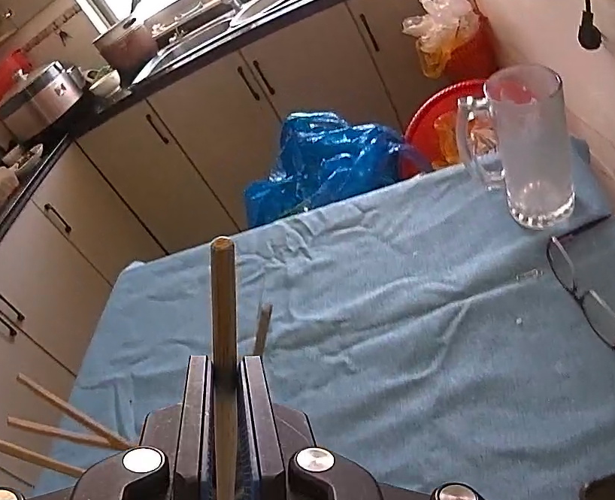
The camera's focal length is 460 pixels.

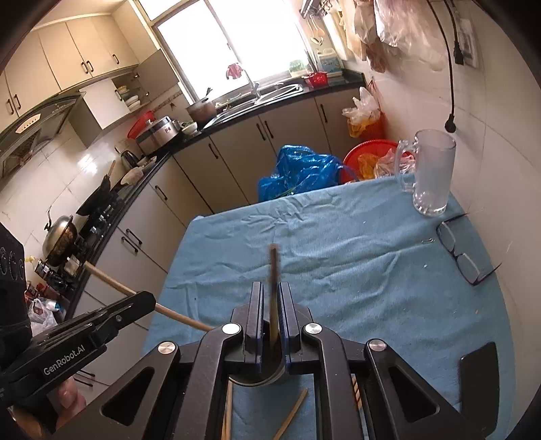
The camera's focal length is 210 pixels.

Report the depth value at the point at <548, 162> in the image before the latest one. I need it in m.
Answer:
About 0.40 meters from the camera.
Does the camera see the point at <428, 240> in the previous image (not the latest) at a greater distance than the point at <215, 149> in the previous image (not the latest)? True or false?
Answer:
false
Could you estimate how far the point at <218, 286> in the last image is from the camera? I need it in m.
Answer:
Around 0.40 meters.
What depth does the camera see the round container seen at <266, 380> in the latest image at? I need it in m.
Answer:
Maybe 0.18 meters.
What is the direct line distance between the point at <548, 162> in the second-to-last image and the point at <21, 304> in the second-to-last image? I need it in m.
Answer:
About 1.30 meters apart.
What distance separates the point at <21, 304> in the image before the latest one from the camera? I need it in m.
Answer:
Its depth is about 1.13 meters.
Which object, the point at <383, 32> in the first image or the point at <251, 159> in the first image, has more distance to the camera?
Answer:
The point at <251, 159> in the first image is further away.
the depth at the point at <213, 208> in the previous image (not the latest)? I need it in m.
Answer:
1.76 meters or so.
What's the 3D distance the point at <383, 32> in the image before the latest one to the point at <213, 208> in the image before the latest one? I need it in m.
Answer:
0.92 meters or so.
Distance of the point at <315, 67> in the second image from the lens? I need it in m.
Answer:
Looks like 1.18 meters.
